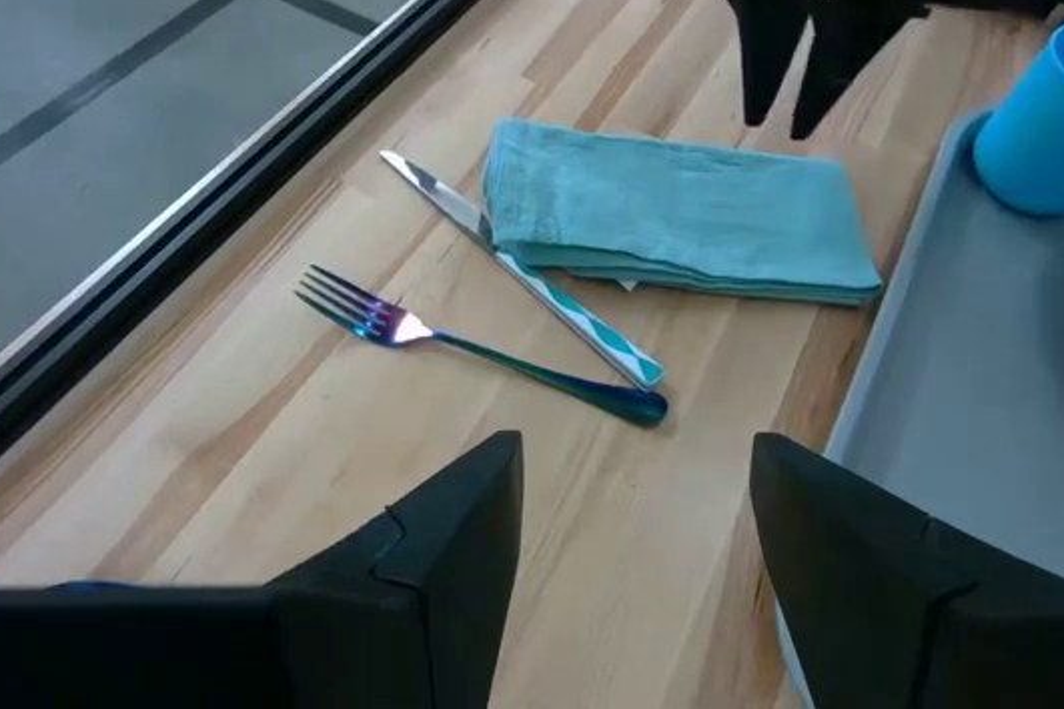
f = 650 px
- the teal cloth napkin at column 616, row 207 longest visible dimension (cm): 23.8
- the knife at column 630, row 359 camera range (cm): 34.8
